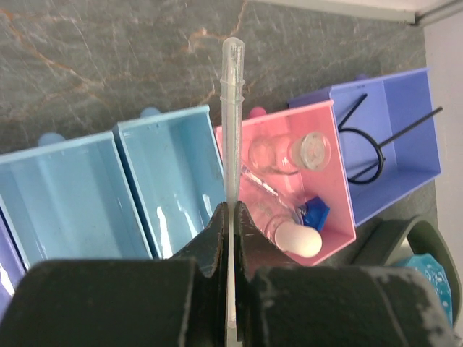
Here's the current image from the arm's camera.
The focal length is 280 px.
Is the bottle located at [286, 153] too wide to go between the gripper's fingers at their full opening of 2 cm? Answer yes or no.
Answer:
yes
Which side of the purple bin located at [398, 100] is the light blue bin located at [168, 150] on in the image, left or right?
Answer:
left
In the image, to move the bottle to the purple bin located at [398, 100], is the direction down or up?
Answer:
up
